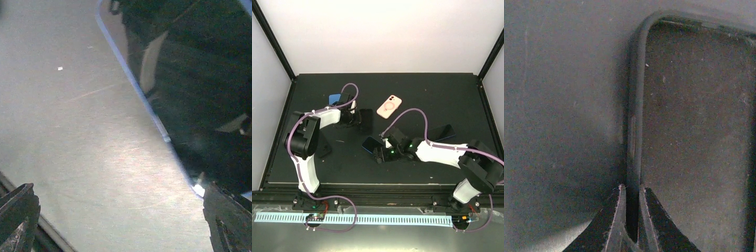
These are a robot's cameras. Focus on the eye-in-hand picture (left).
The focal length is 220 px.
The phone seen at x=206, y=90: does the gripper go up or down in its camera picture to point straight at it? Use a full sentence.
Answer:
In the camera picture, the jaws need to travel toward the phone seen at x=206, y=90 by going up.
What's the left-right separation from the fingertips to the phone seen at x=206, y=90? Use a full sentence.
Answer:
With respect to the gripper tips, the lateral displacement of the phone seen at x=206, y=90 is 0.048 metres to the right.
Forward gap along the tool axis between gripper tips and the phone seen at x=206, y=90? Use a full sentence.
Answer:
The forward offset of the phone seen at x=206, y=90 from the gripper's fingertips along the approach axis is 0.046 metres.
